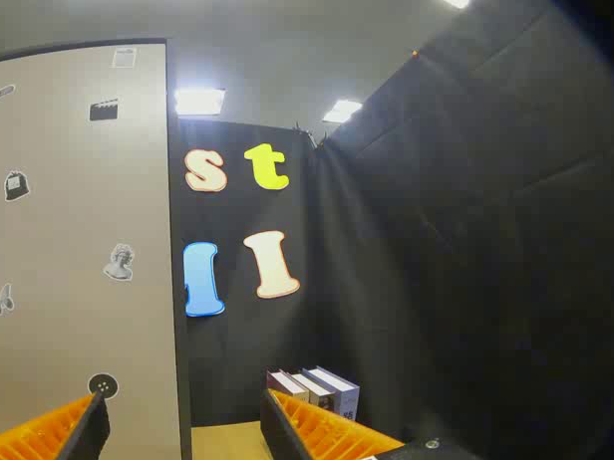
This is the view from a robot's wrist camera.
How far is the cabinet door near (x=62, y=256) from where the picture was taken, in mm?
That's 318 mm.
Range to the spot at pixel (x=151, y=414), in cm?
Looks like 33.2 cm.
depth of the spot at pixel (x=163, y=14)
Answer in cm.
172.2 cm.
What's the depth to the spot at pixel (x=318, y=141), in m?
About 1.648 m from the camera.
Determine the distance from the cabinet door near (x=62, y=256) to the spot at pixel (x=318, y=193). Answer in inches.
roughly 46.9 in
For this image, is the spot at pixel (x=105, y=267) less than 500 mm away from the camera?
yes
